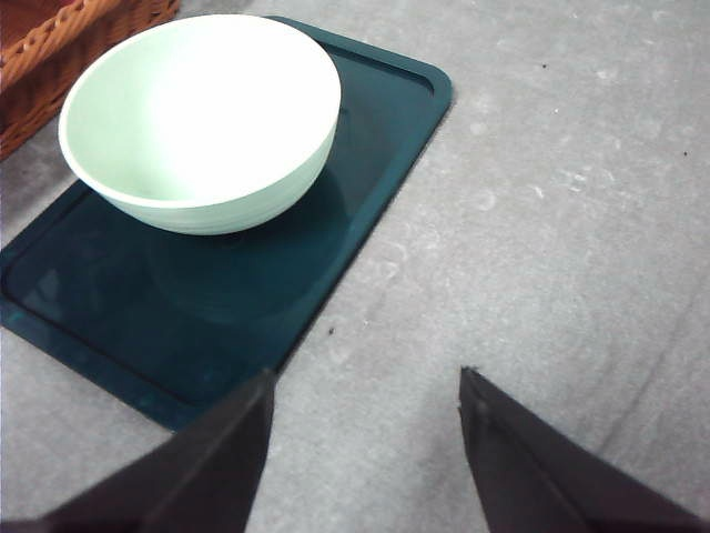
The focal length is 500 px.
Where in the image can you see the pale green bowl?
(202,117)

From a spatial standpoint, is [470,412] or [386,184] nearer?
[470,412]

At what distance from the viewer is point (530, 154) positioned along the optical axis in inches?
11.89

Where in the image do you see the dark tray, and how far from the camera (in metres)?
[133,323], 0.245 metres

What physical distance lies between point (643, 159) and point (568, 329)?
0.127 metres

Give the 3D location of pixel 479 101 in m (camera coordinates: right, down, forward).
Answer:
(0.075, -0.106, 0.326)

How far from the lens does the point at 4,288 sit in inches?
9.99

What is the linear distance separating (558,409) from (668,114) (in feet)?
0.695

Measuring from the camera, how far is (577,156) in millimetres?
301

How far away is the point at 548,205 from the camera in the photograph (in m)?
0.282

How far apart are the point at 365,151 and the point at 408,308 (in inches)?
4.12

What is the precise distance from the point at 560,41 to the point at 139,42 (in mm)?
275

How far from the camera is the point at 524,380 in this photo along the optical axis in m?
0.232

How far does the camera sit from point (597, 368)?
0.769 feet

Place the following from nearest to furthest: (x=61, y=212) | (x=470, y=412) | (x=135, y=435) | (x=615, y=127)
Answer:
1. (x=470, y=412)
2. (x=135, y=435)
3. (x=61, y=212)
4. (x=615, y=127)

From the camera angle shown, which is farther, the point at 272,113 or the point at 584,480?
the point at 272,113

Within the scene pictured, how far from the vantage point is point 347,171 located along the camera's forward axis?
0.293 meters

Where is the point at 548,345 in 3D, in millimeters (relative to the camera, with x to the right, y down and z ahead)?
(88, 38, 240)

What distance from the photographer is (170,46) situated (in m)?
0.272
